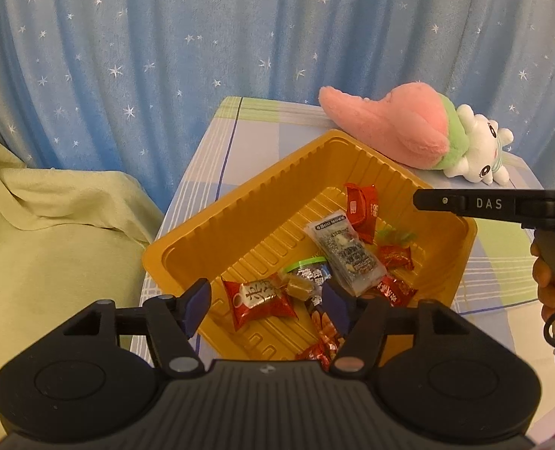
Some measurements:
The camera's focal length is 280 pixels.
**Question:** What distance separates pixel column 355, row 40 from the camera?
[a] 50.8 cm
[b] 86.7 cm
**Answer:** a

**Question:** I need to know: is pixel column 116, row 10 nearer the camera than pixel column 401, row 210 is?
[a] No
[b] Yes
**Answer:** a

**Question:** what depth is pixel column 356, row 381 at
[a] 23.0 cm
[b] 47.1 cm
[c] 5.5 cm
[d] 11.2 cm
**Answer:** c

**Question:** What's the depth to pixel column 368, row 55?
[a] 101.5 cm
[b] 55.0 cm
[c] 16.1 cm
[d] 29.8 cm
**Answer:** b

